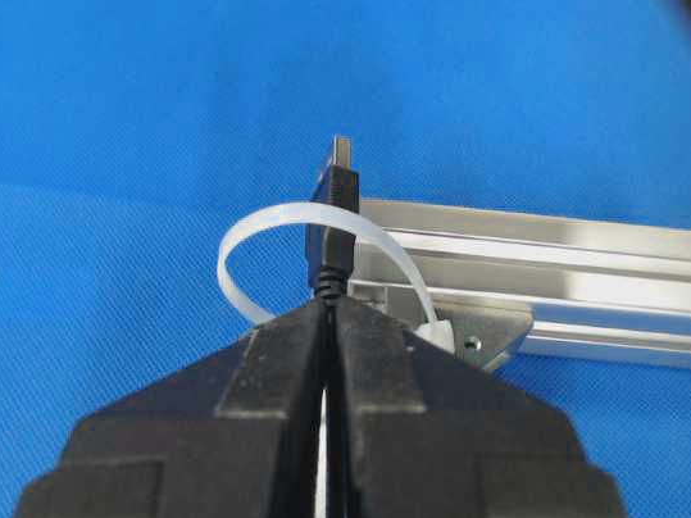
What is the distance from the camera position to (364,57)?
1.021 ft

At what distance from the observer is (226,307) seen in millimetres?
240

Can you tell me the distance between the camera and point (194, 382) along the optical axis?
0.104 metres

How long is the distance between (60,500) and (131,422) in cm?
1.5

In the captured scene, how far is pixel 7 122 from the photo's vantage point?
27.6 centimetres

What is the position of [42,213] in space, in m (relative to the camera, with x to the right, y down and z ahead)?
(-0.093, -0.014, 0.254)

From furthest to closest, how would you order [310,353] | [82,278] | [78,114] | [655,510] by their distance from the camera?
[78,114] > [82,278] > [655,510] > [310,353]

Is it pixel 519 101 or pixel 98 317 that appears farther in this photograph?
pixel 519 101

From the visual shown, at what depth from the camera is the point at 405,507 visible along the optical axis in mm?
77

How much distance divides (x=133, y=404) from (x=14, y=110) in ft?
0.698

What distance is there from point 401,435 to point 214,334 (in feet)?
0.502

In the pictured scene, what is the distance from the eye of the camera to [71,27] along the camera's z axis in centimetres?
30.7

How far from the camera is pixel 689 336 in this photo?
0.743ft

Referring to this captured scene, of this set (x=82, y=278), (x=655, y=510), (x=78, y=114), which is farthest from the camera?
(x=78, y=114)

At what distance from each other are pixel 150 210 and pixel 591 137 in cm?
15.4

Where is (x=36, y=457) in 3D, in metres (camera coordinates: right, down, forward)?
(-0.078, 0.050, 0.208)

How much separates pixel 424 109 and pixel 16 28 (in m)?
0.151

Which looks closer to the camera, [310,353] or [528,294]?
[310,353]

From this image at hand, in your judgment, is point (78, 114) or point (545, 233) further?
point (78, 114)

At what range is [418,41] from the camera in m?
0.319

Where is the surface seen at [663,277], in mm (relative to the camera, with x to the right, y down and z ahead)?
(84, 5, 222)

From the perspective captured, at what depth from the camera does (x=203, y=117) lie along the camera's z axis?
285 millimetres

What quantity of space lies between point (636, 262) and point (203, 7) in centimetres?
19.1
